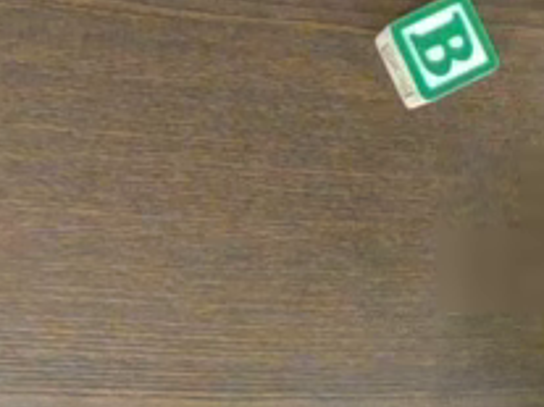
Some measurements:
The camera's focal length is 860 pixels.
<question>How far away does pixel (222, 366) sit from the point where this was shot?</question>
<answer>32.1 centimetres</answer>
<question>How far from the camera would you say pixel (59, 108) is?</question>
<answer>31.6 centimetres</answer>
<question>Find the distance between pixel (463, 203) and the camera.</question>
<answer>32.1 centimetres</answer>
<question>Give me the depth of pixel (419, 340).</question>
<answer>32.2 centimetres</answer>
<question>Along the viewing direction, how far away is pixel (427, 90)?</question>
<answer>29.1 centimetres</answer>
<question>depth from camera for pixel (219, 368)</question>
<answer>32.1 centimetres</answer>
